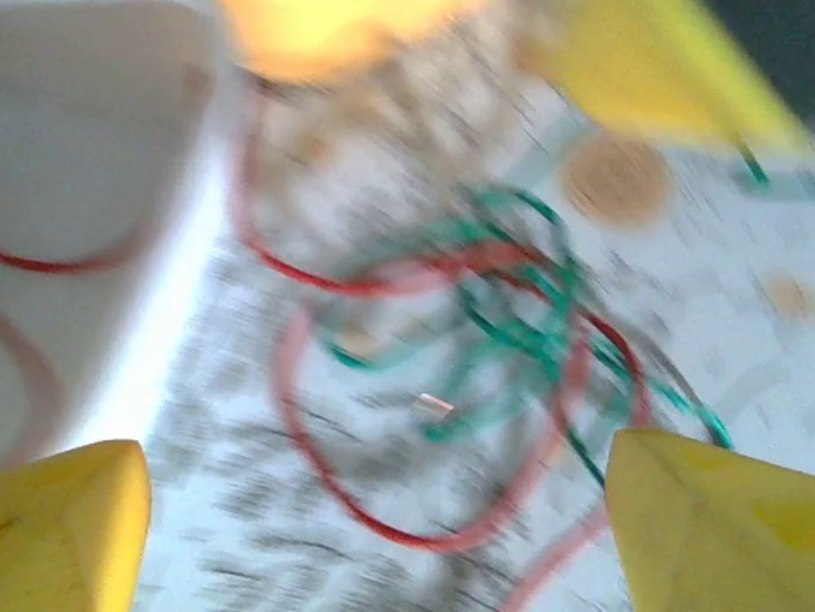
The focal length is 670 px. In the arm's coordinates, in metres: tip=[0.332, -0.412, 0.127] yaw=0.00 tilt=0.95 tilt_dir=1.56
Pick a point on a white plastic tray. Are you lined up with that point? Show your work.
White plastic tray: at (85, 129)
Spot straight below the gripper: (370, 525)
Gap right in the image ≈ -0.098 m
Gap up in the image ≈ 0.127 m
Image right, in the arm's axes = (cos(yaw), sin(yaw)) = (cos(0.00), sin(0.00)) = (1.000, 0.000)
Image up, in the arm's axes = (-sin(yaw), cos(yaw)) = (0.000, 1.000)
Move = gap right · image right + gap up · image up = -0.098 · (1.000, 0.000) + 0.127 · (0.000, 1.000) = (-0.098, 0.127) m
Goal = tip + move = (0.332, -0.412) + (-0.098, 0.127) = (0.234, -0.285) m
Distance to move = √((-0.098)² + 0.127²) = 0.160 m
Lined up (within 0.02 m)? 0.160 ≥ 0.02, so no
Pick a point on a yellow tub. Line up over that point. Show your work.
Yellow tub: at (313, 18)
Spot straight below the gripper: (370, 525)
Gap right in the image ≈ -0.016 m
Gap up in the image ≈ 0.133 m
Image right, in the arm's axes = (cos(yaw), sin(yaw)) = (cos(0.00), sin(0.00)) = (1.000, 0.000)
Image up, in the arm's axes = (-sin(yaw), cos(yaw)) = (0.000, 1.000)
Move = gap right · image right + gap up · image up = -0.016 · (1.000, 0.000) + 0.133 · (0.000, 1.000) = (-0.016, 0.133) m
Goal = tip + move = (0.332, -0.412) + (-0.016, 0.133) = (0.316, -0.279) m
Distance to move = √((-0.016)² + 0.133²) = 0.134 m
Lined up to begin with (within 0.02 m)? 0.134 ≥ 0.02, so no
